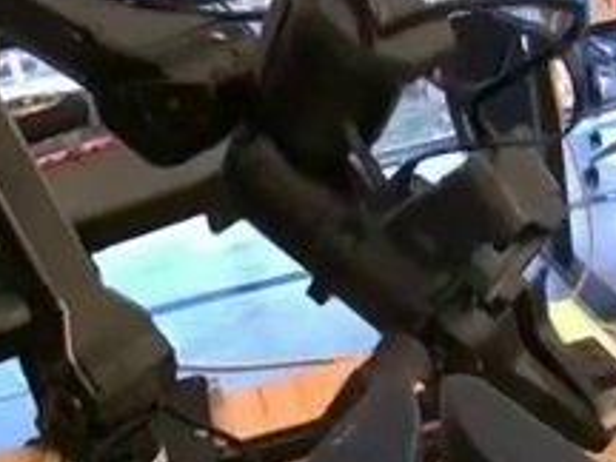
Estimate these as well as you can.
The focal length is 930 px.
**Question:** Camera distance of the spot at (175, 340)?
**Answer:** 2.86 meters.

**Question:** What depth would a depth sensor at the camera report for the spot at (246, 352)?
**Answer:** 2.70 meters.

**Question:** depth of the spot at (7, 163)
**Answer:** 0.60 meters.

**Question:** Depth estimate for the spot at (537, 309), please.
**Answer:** 0.42 meters.

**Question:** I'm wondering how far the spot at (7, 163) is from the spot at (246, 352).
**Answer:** 2.14 meters.

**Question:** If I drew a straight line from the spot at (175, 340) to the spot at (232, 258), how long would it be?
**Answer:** 0.57 meters.

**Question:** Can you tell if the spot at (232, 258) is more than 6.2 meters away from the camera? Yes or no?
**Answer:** No.

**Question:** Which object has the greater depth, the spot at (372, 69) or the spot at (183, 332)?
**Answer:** The spot at (183, 332).

